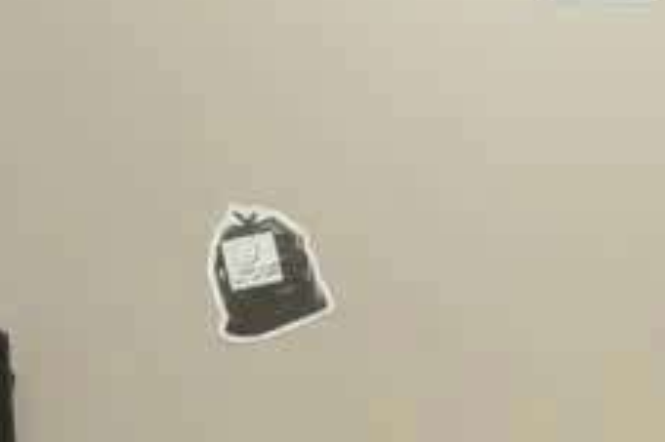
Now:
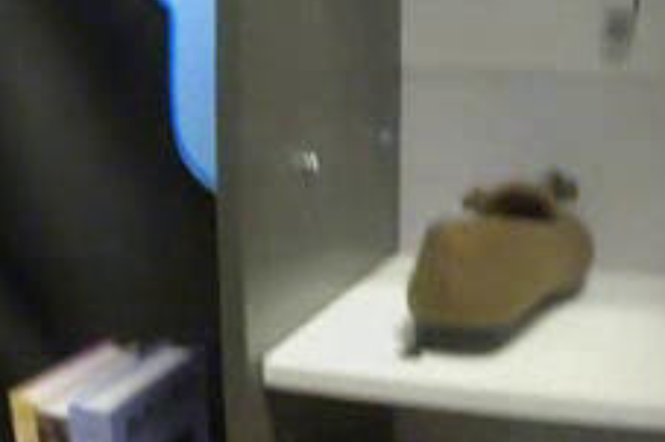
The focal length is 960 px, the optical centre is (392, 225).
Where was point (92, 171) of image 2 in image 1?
out of view
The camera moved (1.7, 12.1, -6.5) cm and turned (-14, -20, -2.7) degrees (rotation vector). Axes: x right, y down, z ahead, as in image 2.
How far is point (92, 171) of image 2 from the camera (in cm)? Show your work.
In image 1: out of view, so can't triangulate
Depth by eye: about 98.9 cm
